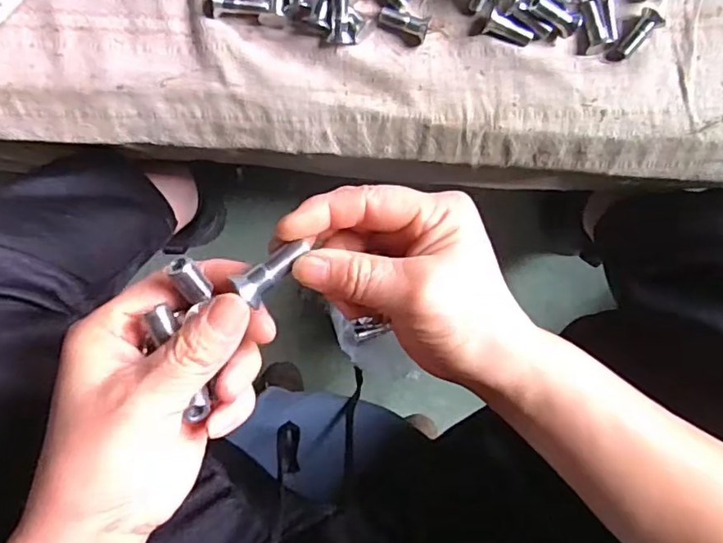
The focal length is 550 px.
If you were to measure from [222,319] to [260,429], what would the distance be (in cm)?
31.5

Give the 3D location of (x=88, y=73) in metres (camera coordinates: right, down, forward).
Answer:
(-0.181, -0.133, 0.365)

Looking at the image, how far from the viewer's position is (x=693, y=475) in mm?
246

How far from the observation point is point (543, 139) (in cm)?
38.6

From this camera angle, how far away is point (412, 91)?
36.9 cm

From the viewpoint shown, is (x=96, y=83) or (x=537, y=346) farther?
(x=96, y=83)

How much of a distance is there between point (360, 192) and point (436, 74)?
178 millimetres

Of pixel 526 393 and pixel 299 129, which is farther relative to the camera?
pixel 299 129

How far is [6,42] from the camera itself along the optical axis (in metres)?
0.365

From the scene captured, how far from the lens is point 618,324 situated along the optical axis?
1.165 ft

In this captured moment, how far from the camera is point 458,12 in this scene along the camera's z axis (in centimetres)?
37.1

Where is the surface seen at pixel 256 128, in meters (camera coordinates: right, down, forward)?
(-0.072, -0.100, 0.378)

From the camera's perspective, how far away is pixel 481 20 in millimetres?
369

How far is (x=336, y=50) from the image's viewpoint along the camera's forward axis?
1.199 ft

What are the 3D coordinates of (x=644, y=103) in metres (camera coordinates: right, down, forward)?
(0.205, -0.121, 0.378)

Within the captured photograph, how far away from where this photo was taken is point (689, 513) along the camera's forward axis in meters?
0.246

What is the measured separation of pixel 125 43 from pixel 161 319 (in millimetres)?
232

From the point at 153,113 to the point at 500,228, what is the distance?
1.495 feet

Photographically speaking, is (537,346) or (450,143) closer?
(537,346)

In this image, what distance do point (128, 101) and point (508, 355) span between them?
294 mm

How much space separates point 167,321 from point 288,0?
240 mm
